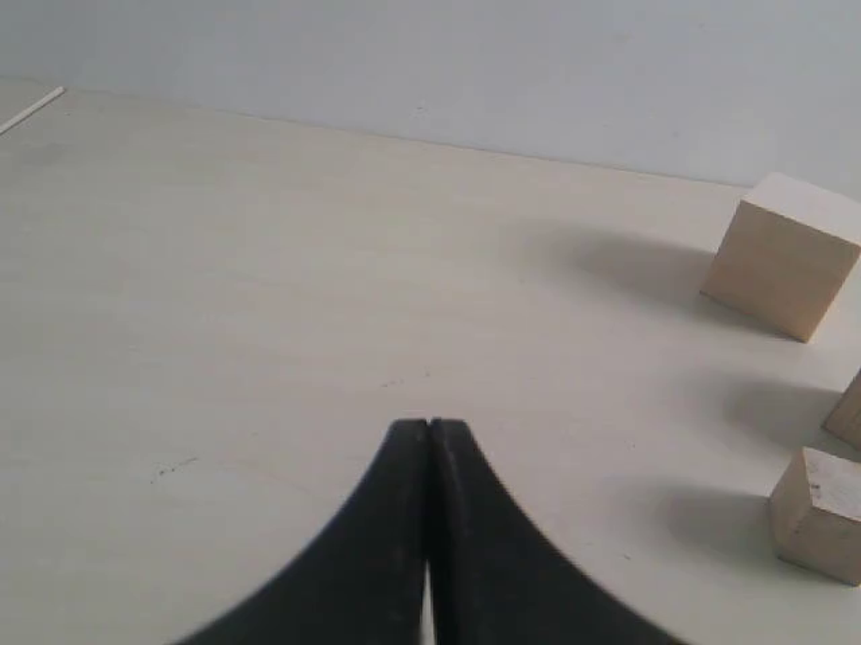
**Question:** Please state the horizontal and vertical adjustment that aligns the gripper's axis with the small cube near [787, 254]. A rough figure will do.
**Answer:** You'd move 24cm right and 6cm down.

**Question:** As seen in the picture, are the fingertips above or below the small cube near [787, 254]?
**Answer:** The fingertips appear below the small cube near [787, 254] in the picture.

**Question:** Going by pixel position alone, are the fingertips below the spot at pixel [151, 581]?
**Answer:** No.

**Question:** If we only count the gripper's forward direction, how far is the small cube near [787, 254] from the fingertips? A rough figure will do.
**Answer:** 32cm more.

